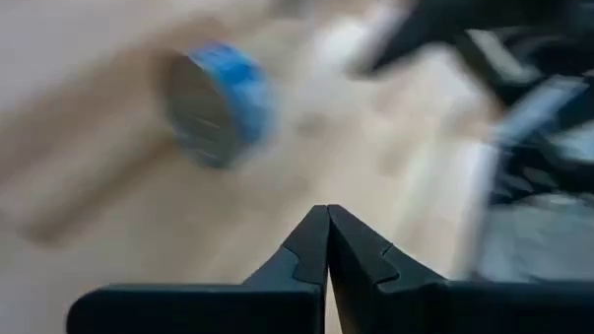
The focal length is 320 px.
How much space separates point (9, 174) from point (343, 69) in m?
0.32

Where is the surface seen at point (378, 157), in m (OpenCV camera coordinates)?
(0.093, -0.011, 0.363)

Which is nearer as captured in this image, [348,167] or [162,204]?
[162,204]

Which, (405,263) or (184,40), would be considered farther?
(184,40)

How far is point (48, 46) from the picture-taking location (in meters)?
0.22

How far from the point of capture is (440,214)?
386mm

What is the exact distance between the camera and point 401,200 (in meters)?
0.36

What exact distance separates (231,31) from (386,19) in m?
0.28

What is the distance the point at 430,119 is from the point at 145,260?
0.40m

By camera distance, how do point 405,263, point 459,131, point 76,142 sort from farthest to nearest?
point 459,131
point 76,142
point 405,263

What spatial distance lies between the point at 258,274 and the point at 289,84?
0.946 feet

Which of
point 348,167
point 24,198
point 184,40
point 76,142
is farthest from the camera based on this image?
point 348,167

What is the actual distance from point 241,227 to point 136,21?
192mm

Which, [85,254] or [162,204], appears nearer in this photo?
[85,254]

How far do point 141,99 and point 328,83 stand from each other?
198 millimetres

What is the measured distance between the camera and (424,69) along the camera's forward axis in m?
0.49

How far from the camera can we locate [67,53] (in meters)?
0.23

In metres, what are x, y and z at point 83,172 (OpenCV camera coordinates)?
(-0.140, 0.004, 0.209)

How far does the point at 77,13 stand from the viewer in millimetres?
242

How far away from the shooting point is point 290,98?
0.32m

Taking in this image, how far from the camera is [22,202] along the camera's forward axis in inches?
7.42

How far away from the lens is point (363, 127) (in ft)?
1.20

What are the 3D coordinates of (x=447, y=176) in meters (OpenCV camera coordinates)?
(0.200, 0.013, 0.420)
